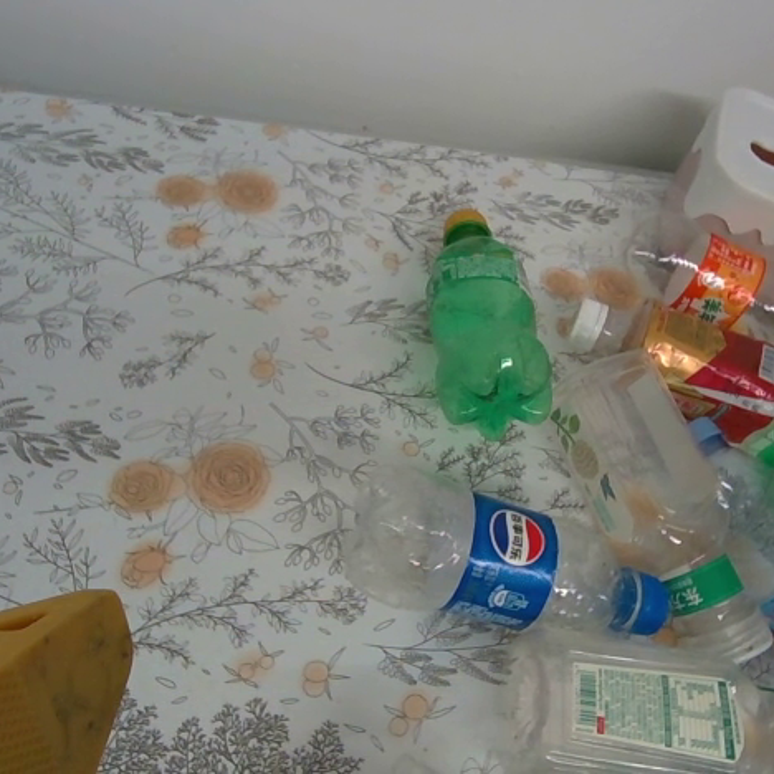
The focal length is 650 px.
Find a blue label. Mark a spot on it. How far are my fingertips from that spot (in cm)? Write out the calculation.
Where the fingertips would meet: pixel (452, 619), depth ≈ 9.3 cm
Blue label: pixel (506, 582), depth ≈ 27.9 cm
Forward = object depth − fingertip depth = 27.9 − 9.3 = 18.6 cm
Right of the fingertips ≈ 2.7 cm
Down from the fingertips ≈ 5.3 cm
Distance = √(forward² + right² + down²) = √(18.6² + 2.7² + 5.3²) = 19.5 cm
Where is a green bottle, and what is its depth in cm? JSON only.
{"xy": [496, 369], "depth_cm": 32.8}
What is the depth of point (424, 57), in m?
0.491
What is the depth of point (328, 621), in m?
0.306
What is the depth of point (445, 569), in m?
0.274
